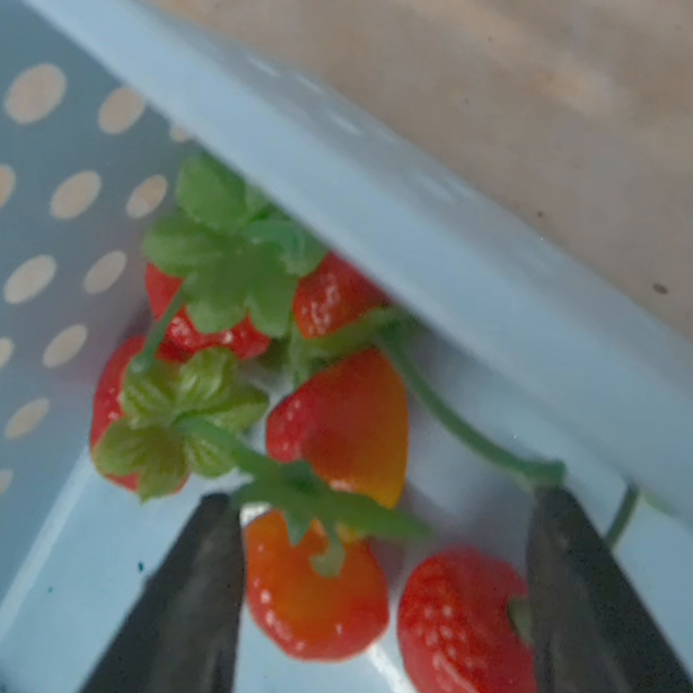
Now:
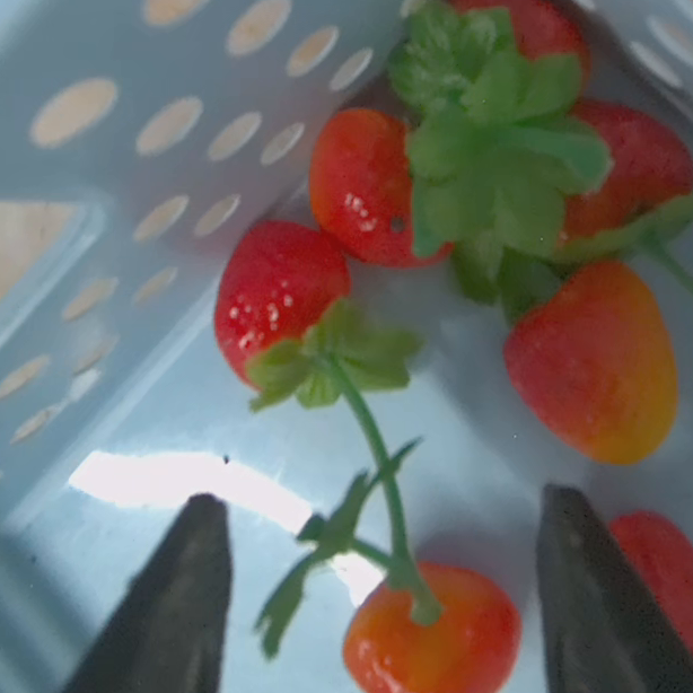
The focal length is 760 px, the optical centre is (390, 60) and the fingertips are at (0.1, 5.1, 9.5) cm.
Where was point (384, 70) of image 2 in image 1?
[180, 190]
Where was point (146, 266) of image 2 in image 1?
[0, 404]
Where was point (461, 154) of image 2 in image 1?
[193, 253]
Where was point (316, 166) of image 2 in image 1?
[148, 283]
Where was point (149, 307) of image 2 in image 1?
[35, 437]
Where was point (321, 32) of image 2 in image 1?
[74, 179]
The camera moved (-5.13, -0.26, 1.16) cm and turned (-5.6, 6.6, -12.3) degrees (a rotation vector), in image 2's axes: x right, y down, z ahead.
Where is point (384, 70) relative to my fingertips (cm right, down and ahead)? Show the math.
Match in image 1: (180, 190)
Lens distortion: small
Without the rotation = (180, 190) rotated by (5.6, -6.6, 12.3) degrees = (69, 60)
Disparity in x = 69 - 384 = -315 px
Pixels from centre = 69 - 390 = -321 px
Depth = (focal length · move right - pixels from centre · move ahead) / disparity = (760 · (-5.13) - (-321) · 1.16) / (-315) = (-3898.8 - (-372.36)) / (-315) = -3526.44 / (-315) = 11.2 cm
Right of the camera = (x - centre x) · depth / focal length = (384 - 390) · 11.2 / 760 = -0.1 cm
Down from the camera = (y - centre y) · depth / focal length = (70 - 60) · 11.2 / 760 = 0.1 cm
Offset = (right, down, depth) - fingertips = (-0.1, 0.1, 11.2) - (0.1, 5.1, 9.5) = (-0.2, -5.0, 1.7) cm
Between the fingers? no
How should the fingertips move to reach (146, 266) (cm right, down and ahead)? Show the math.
Match in image 1: (0, 404)
Lens distortion: small
Without the rotation = (0, 404) rotated by (5.6, -6.6, 12.3) degrees = (-162, 238)
Disparity in x = -162 - 146 = -308 px
Pixels from centre = -162 - 390 = -552 px
Depth = (focal length · move right - pixels from centre · move ahead) / disparity = (760 · (-5.13) - (-552) · 1.16) / (-308) = (-3898.8 - (-640.32)) / (-308) = -3258.48 / (-308) = 10.6 cm
Right of the camera ≈ -3.4 cm
Down from the camera ≈ 2.7 cm
Offset = (right, down, depth) - fingertips = (-3.4, 2.7, 10.6) - (0.1, 5.1, 9.5) = (-3.5, -2.4, 1.1) cm
Between the fingers? no
